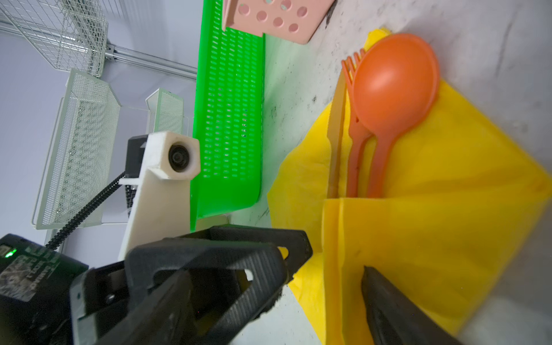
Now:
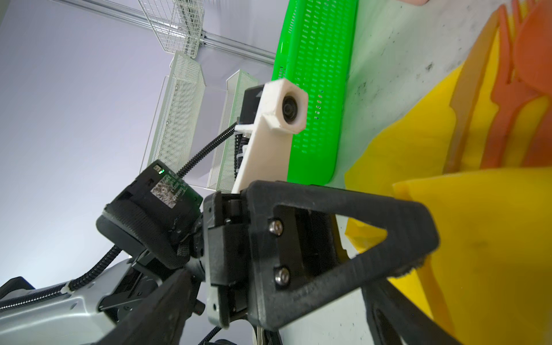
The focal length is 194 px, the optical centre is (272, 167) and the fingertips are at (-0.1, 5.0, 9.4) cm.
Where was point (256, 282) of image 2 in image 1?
out of view
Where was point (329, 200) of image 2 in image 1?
[207, 255]
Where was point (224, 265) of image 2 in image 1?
out of view
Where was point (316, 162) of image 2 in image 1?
[241, 185]
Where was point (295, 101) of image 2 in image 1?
[185, 148]
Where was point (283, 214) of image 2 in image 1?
[167, 277]
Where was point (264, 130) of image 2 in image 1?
[152, 183]
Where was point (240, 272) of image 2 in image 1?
out of view
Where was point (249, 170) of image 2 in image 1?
[136, 229]
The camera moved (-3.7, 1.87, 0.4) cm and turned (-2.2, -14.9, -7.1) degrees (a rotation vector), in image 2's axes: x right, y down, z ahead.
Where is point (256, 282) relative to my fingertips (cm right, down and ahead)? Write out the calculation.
In image 1: out of view, so can't triangulate
Depth by eye ≈ 9.2 cm
Right of the camera ≈ -0.7 cm
Down from the camera ≈ 5.1 cm
From the fingertips = (right, down, depth) - fingertips = (-0.7, 5.1, 9.2) - (-0.1, 5.0, 9.4) = (-0.6, 0.1, -0.2) cm
Between the fingers? yes
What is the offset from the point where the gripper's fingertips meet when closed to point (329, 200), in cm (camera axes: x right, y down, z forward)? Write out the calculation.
In image 1: (207, 255)
Lens distortion: small
Corrected for the turn = (207, 255) rotated by (2.2, 14.9, 7.1) degrees = (251, 237)
Shift in x = 251 - 329 = -78 px
Pixels from centre = 251 - 272 = -21 px
Depth = (focal length · move right - pixels from centre · move ahead) / shift = (194 · (-3.7) - (-21) · 0.4) / (-78) = (-717.8 - (-8.4)) / (-78) = -709.4 / (-78) = 9.1 cm
Right of the camera = (x - centre x) · depth / focal length = (329 - 272) · 9.1 / 194 = 2.7 cm
Down from the camera = (y - centre y) · depth / focal length = (200 - 167) · 9.1 / 194 = 1.5 cm
From the fingertips = (right, down, depth) - fingertips = (2.7, 1.5, 9.1) - (-0.1, 5.0, 9.4) = (2.8, -3.5, -0.3) cm
Between the fingers? no
